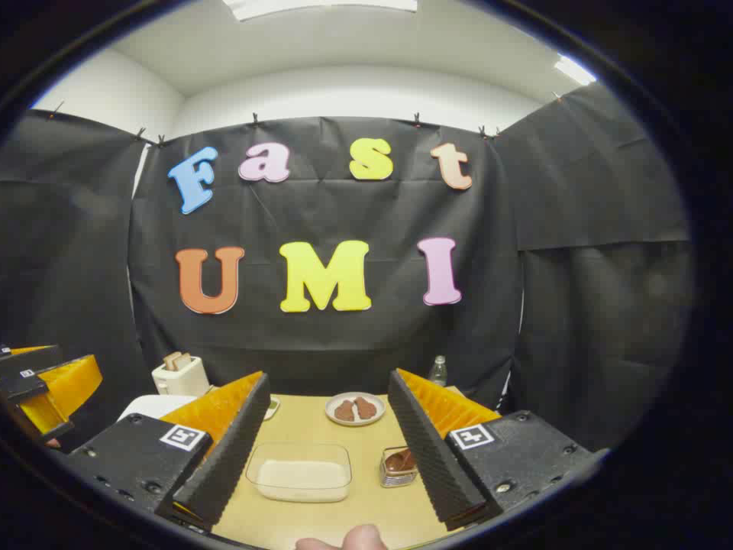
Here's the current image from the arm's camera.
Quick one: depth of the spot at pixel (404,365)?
The camera is 92.9 centimetres from the spot at pixel (404,365).
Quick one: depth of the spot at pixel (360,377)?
The camera is 89.9 centimetres from the spot at pixel (360,377).
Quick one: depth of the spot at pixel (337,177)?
The camera is 97.9 centimetres from the spot at pixel (337,177).
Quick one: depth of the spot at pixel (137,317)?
The camera is 66.1 centimetres from the spot at pixel (137,317).
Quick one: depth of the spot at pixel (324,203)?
The camera is 95.8 centimetres from the spot at pixel (324,203).
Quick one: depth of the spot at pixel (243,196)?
The camera is 88.9 centimetres from the spot at pixel (243,196).
